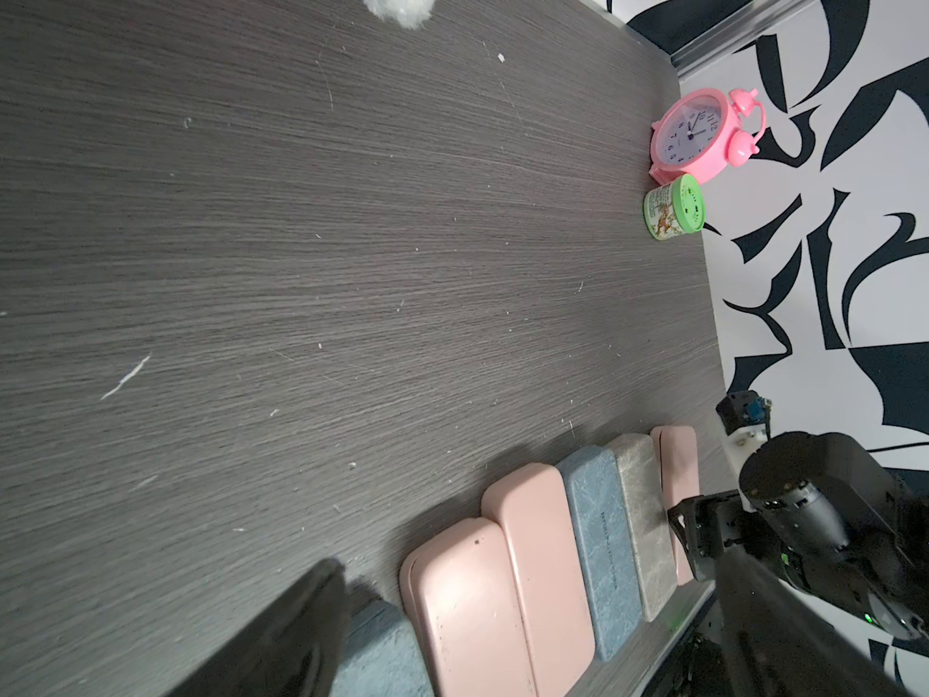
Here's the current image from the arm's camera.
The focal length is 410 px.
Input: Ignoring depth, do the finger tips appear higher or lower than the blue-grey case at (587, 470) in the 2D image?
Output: Lower.
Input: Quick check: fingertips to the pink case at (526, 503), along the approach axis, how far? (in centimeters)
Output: 16.4
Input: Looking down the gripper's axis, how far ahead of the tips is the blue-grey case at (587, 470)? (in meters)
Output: 0.211
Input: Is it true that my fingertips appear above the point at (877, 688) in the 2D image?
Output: Yes.
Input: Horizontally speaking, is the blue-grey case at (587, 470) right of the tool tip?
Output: Yes.
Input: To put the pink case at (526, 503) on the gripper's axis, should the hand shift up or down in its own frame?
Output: down
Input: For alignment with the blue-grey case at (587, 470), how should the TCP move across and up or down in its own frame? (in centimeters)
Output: right by 5.3; down by 15.8
